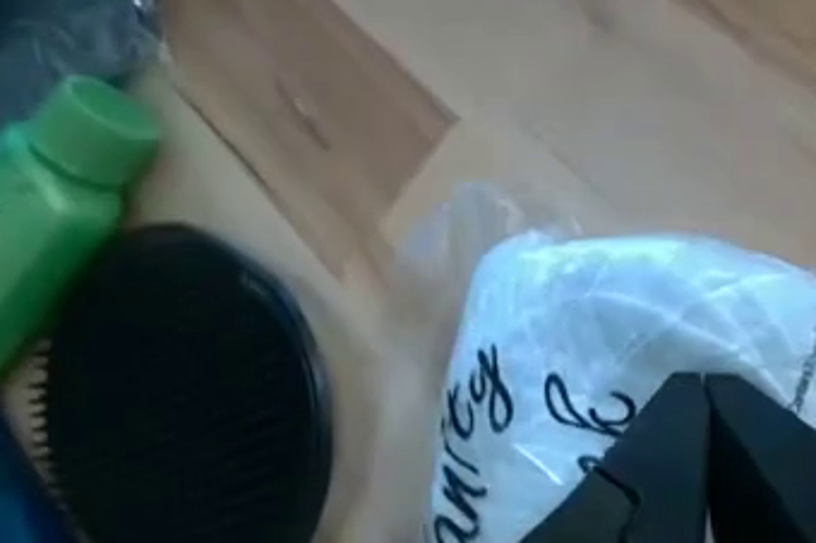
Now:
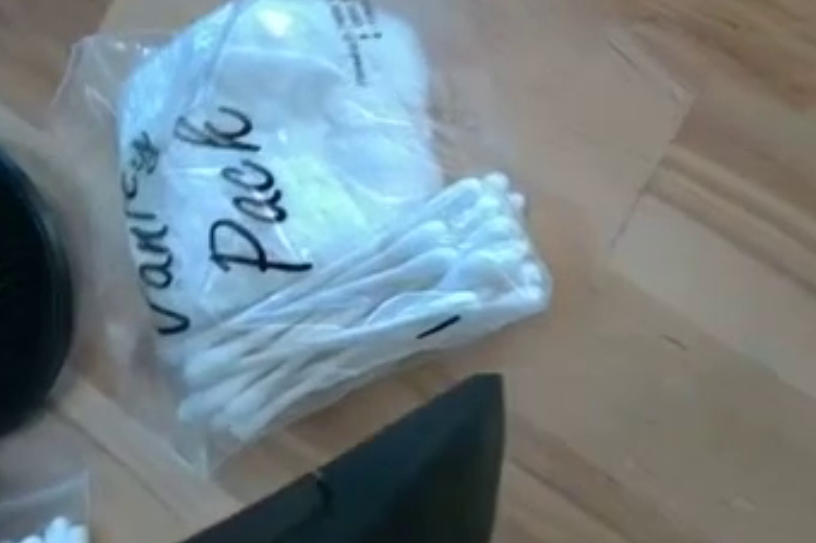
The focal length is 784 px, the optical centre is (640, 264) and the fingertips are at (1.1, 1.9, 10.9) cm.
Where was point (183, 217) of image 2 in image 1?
[509, 490]
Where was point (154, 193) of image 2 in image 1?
[490, 450]
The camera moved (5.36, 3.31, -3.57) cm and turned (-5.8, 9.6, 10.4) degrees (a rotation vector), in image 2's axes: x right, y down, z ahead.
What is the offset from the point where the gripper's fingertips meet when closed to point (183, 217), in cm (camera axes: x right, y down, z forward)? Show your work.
In image 1: (509, 490)
Lens distortion: small
Without the rotation = (509, 490) rotated by (5.8, -9.6, -10.4) degrees = (412, 445)
Shift in x = 412 − 183 = 229 px
Pixels from centre = 412 − 640 = -228 px
Depth = (focal length × move right − pixels from centre × move ahead) ÷ shift = (784 × 5.36 − (-228) × (-3.57)) ÷ 229 = (4202.24 − 813.96) ÷ 229 = 3388.28 ÷ 229 = 14.8 cm
Right of the camera = (x − centre x) × depth ÷ focal length = (183 − 640) × 14.8 ÷ 784 = -8.6 cm
Down from the camera = (y − centre y) × depth ÷ focal length = (217 − 264) × 14.8 ÷ 784 = -0.9 cm
From the fingertips = (right, down, depth) − fingertips = (-8.6, -0.9, 14.8) − (1.1, 1.9, 10.9) = (-9.7, -2.8, 3.9) cm
Between the fingers? no
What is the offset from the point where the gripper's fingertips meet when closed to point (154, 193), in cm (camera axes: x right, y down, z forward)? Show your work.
In image 1: (490, 450)
Lens distortion: small
Without the rotation = (490, 450) rotated by (5.8, -9.6, -10.4) degrees = (384, 411)
Shift in x = 384 − 154 = 230 px
Pixels from centre = 384 − 640 = -256 px
Depth = (focal length × move right − pixels from centre × move ahead) ÷ shift = (784 × 5.36 − (-256) × (-3.57)) ÷ 230 = (4202.24 − 913.92) ÷ 230 = 3288.32 ÷ 230 = 14.3 cm
Right of the camera = (x − centre x) × depth ÷ focal length = (154 − 640) × 14.3 ÷ 784 = -8.9 cm
Down from the camera = (y − centre y) × depth ÷ focal length = (193 − 264) × 14.3 ÷ 784 = -1.3 cm
From the fingertips = (right, down, depth) − fingertips = (-8.9, -1.3, 14.3) − (1.1, 1.9, 10.9) = (-10.0, -3.2, 3.4) cm
Between the fingers? no
